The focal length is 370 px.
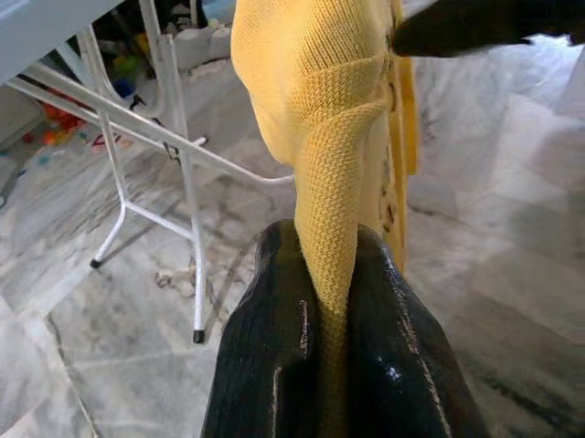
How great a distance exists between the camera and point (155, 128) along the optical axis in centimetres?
66.8

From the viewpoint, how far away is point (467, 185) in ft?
3.091

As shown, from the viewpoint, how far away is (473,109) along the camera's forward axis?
110.2 centimetres

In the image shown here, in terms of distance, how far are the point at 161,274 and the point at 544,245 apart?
0.955 metres

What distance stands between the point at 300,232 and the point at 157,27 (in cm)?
66.7

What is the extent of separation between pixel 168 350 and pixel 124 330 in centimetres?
15.3

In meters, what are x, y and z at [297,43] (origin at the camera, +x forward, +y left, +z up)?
(0.079, 0.000, 0.038)

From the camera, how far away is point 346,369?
6.1 cm

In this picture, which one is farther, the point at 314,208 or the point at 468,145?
the point at 468,145

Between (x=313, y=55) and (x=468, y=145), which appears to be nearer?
(x=313, y=55)

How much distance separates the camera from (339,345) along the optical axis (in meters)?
0.062

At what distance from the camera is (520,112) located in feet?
3.445

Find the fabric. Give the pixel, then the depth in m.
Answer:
(320, 109), 0.073 m

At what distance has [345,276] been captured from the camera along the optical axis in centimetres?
6.5

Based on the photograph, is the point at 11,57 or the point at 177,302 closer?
the point at 11,57

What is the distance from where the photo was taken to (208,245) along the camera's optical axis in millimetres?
1030

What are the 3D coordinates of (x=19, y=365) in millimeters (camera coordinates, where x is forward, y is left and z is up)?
(959, 720, -377)

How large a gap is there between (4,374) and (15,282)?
0.319 meters
